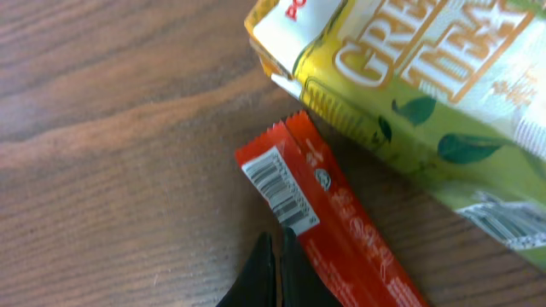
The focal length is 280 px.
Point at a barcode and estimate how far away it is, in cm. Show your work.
Position in the image: (266, 170)
Edges: (258, 157), (302, 231)
Size in pixels = √((302 − 258)² + (231 − 157)²) = 86 px
Physical size ≈ 3.2 cm
Distance from the camera = focal length × physical size / size in pixels = 280 × 3.2 / 86 = 10.4 cm
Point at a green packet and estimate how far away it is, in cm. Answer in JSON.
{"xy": [418, 72], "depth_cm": 7.5}
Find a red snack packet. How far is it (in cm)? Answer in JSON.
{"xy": [287, 161], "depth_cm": 10.5}
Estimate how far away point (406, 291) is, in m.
0.10
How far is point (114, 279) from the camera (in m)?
0.12
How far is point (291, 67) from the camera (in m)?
0.09
